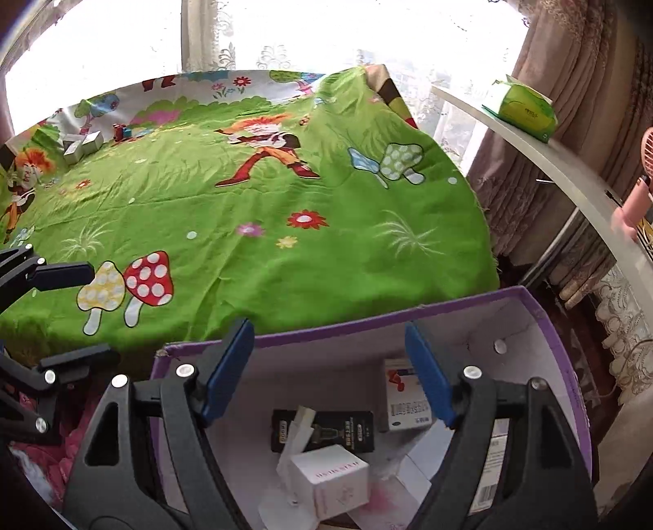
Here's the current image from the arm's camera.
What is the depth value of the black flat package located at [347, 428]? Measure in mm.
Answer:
Roughly 167 mm from the viewpoint.
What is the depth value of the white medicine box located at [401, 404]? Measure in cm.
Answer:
Around 18.3 cm.
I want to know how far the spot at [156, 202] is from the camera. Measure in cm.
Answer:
Estimated at 23.0 cm.
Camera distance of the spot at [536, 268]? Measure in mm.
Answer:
Looks like 523 mm.
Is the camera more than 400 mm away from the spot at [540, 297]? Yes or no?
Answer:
yes
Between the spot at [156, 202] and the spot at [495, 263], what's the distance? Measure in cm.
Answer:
Around 37.6 cm, point to point.
